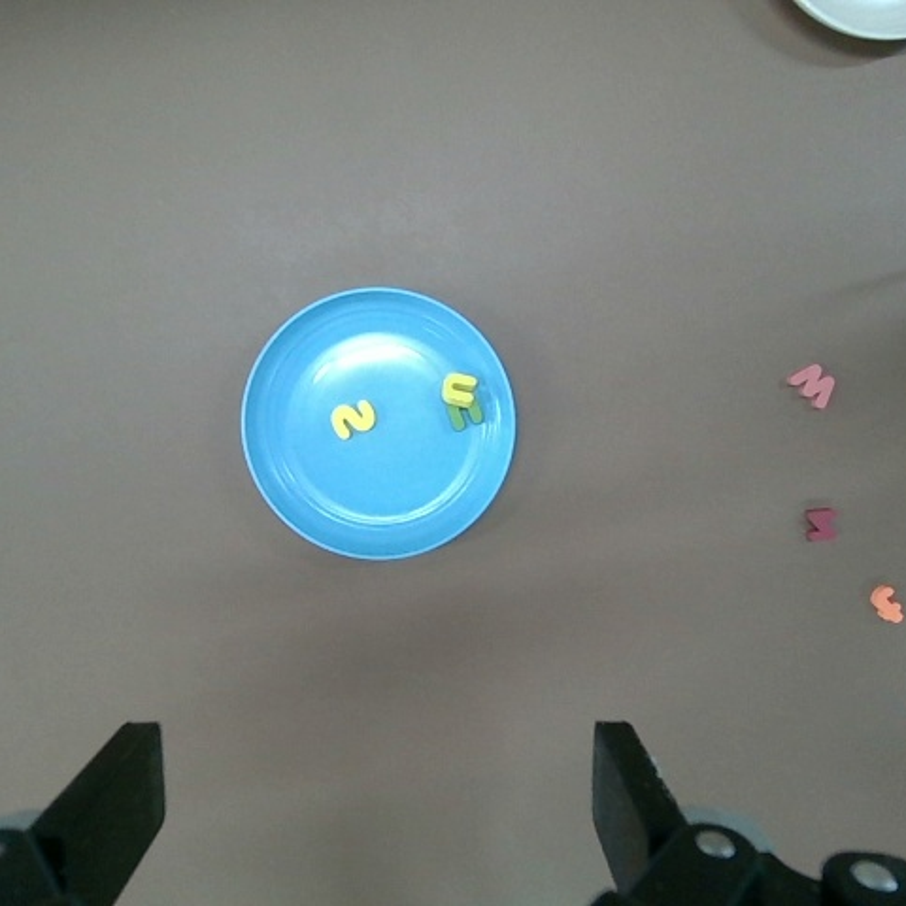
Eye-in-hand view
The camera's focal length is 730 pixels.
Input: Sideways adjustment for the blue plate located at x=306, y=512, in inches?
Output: My estimate is 3.1 inches to the left.
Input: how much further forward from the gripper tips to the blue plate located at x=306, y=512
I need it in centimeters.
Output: Roughly 38.2 centimeters ahead of the tips.
